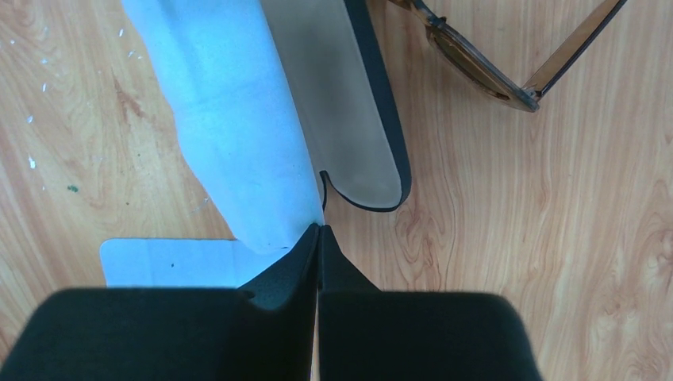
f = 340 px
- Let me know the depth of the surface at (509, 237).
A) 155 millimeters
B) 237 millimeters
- B
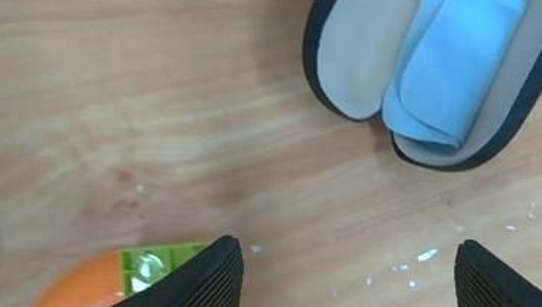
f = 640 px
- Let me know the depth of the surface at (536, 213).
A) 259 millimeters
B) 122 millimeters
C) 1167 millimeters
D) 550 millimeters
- A
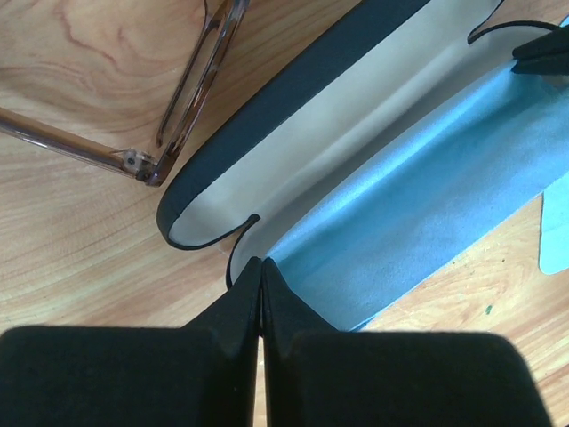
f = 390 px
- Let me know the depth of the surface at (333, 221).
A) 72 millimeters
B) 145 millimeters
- B
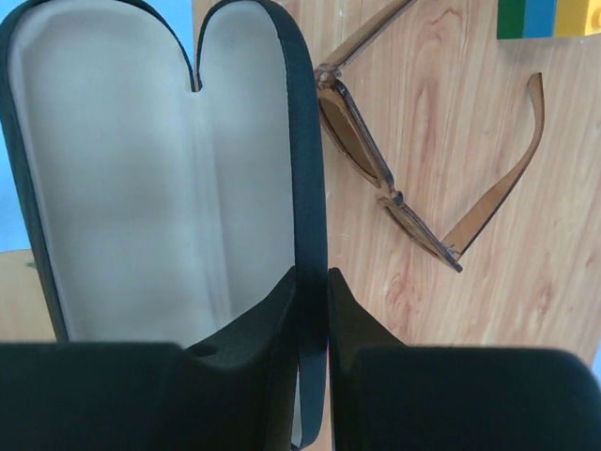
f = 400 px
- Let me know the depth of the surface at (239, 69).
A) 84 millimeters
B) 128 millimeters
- B
